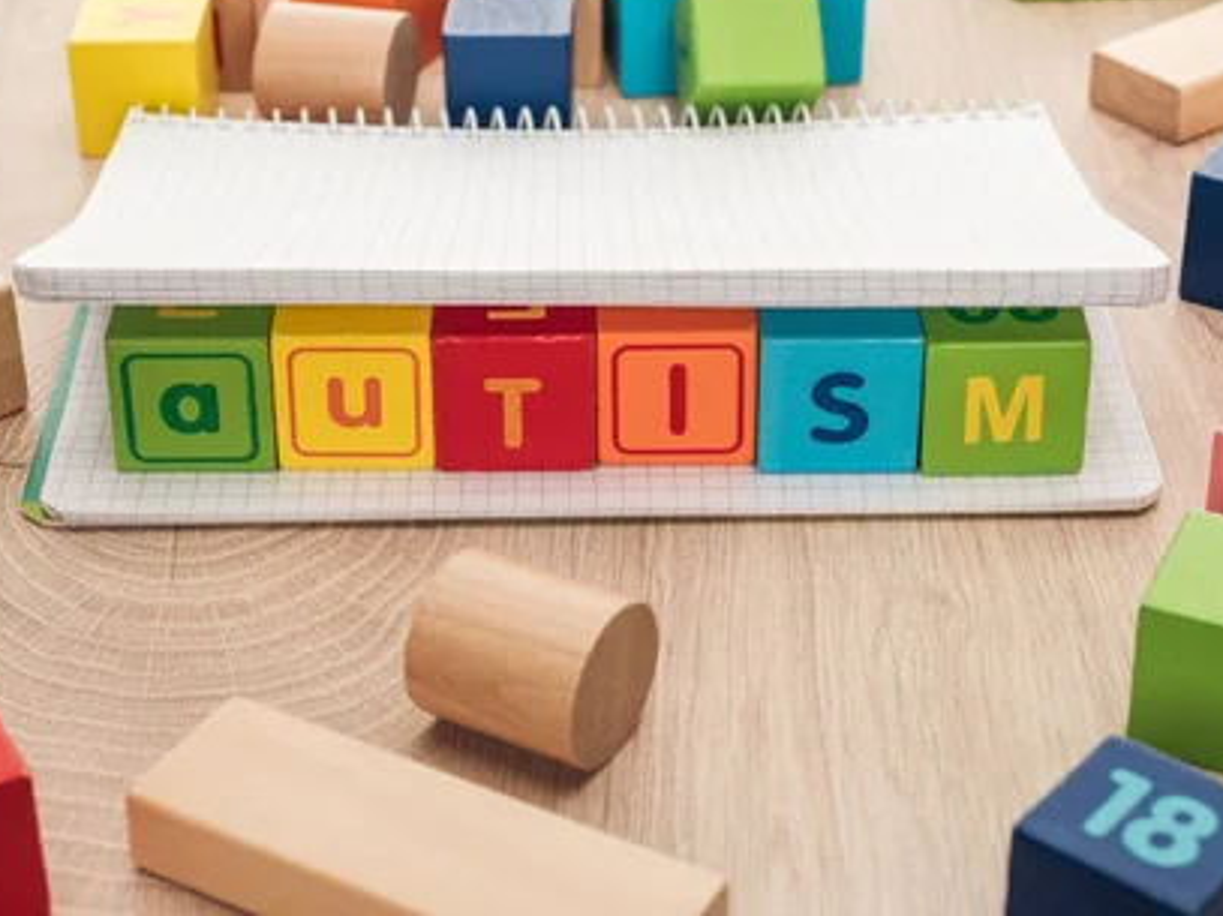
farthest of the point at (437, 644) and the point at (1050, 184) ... The point at (1050, 184).
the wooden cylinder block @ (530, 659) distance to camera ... 0.586 m.
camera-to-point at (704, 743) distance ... 0.606 m.
